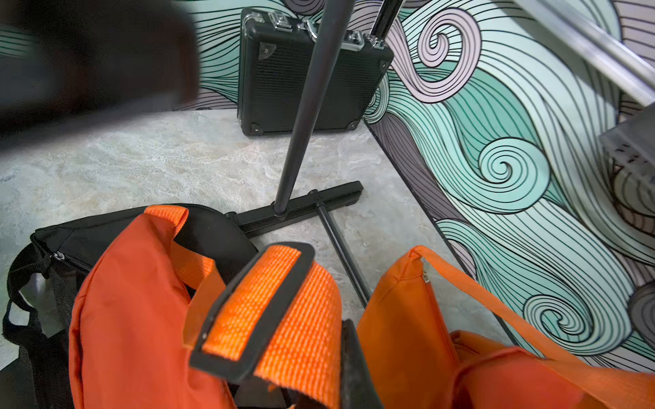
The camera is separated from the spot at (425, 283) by 10.9 in.
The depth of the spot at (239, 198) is 16.9 in.
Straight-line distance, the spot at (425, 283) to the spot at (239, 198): 13.3 in.
